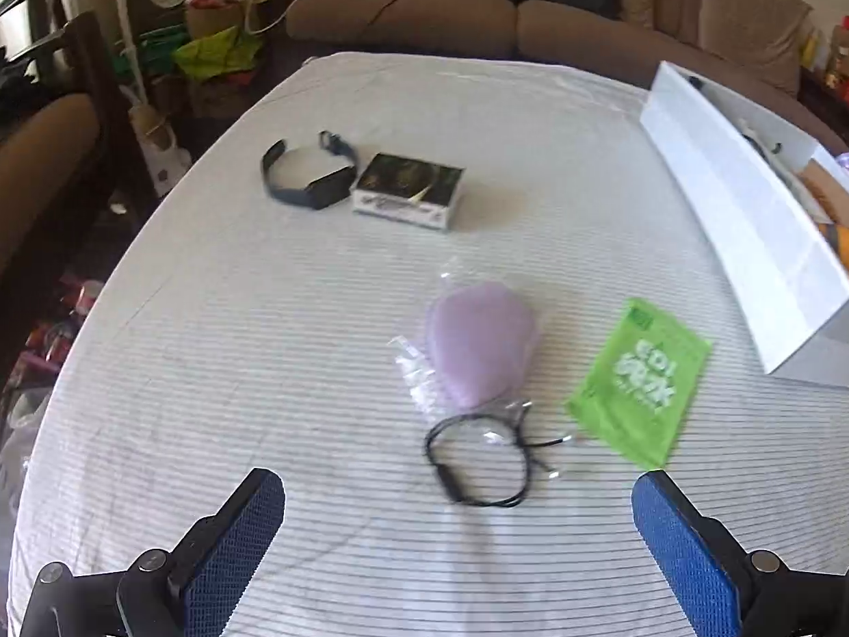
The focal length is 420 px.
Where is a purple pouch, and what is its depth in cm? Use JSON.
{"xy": [481, 328], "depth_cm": 23.7}
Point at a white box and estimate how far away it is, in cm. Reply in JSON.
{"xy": [816, 326], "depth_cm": 20.5}
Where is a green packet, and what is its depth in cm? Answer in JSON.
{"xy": [637, 390], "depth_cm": 24.4}
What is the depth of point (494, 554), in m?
0.185
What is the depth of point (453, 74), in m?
0.487
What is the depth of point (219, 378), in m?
0.217
